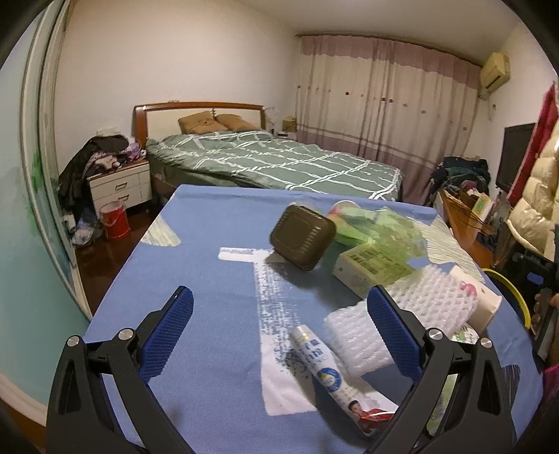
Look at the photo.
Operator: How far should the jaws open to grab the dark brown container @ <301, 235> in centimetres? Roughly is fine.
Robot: 7
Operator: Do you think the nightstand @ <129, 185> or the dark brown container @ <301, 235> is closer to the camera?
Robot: dark brown container
